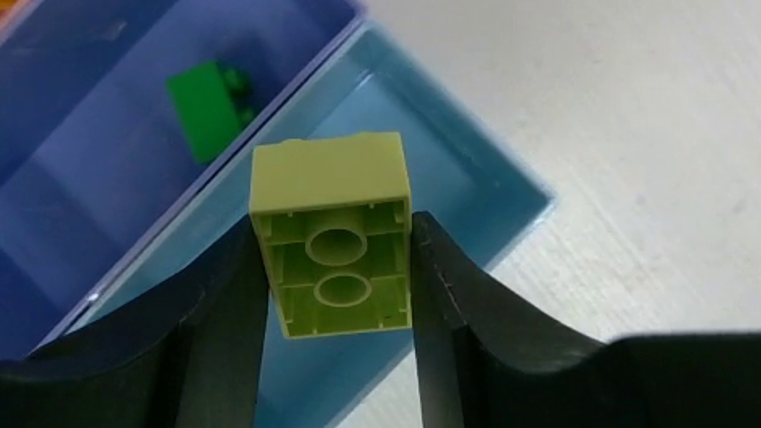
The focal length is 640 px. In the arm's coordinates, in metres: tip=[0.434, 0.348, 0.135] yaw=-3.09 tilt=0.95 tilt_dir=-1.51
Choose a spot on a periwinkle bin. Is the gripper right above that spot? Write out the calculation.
Periwinkle bin: at (46, 162)
Where the gripper would land: (341, 226)
Offset right in the image ~ -0.123 m
Offset up in the image ~ 0.021 m
Image right, in the arm's axes = (cos(yaw), sin(yaw)) = (cos(-3.09), sin(-3.09)) = (-0.999, -0.052)
Image up, in the arm's axes = (-sin(yaw), cos(yaw)) = (0.052, -0.999)
Move = offset right * image right + offset up * image up = -0.123 * (-0.999, -0.052) + 0.021 * (0.052, -0.999) = (0.124, -0.015) m
Target = tip + move = (0.434, 0.348) + (0.124, -0.015) = (0.558, 0.333) m
Distance to move = sqrt(0.124**2 + (-0.015)**2) = 0.125 m
Lined up (within 0.02 m)? 0.125 >= 0.02, so no
